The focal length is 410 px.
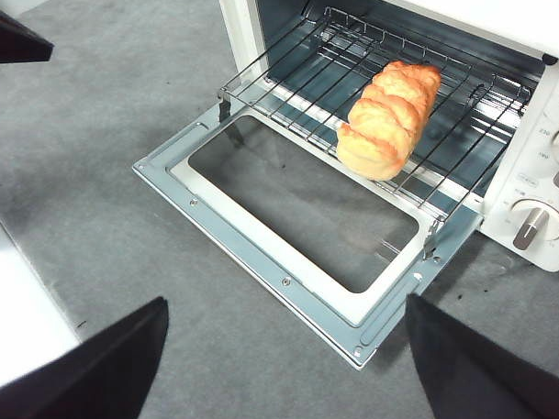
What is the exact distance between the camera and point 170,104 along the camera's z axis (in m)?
0.523

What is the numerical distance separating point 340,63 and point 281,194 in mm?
179

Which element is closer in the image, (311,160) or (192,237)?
(192,237)

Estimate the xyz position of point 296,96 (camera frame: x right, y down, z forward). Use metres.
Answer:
(0.018, -0.117, 0.428)

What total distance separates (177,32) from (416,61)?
0.345 metres

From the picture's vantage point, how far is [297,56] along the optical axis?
0.478m

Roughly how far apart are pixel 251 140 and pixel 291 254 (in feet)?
0.571

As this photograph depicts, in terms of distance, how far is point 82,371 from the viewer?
0.266ft

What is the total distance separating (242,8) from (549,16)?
0.840 ft

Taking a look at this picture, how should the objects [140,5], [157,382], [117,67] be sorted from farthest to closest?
[140,5], [117,67], [157,382]

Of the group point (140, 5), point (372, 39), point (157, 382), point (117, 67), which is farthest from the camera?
point (140, 5)

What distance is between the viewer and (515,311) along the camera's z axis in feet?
1.102

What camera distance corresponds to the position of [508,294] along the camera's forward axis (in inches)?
13.54

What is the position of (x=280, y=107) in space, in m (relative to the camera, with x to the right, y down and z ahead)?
(0.001, -0.110, 0.444)

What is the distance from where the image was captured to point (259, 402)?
1.064ft

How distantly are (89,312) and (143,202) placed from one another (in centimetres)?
12.3

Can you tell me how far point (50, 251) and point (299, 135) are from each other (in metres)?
0.278

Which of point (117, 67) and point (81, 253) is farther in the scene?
point (117, 67)

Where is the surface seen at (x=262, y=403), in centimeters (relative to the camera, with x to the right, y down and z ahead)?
(-1.3, 15.1, 32.3)

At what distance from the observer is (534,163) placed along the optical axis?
0.861ft

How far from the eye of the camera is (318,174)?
437mm

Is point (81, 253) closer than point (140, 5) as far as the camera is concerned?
Yes

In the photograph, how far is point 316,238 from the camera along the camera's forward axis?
398 millimetres
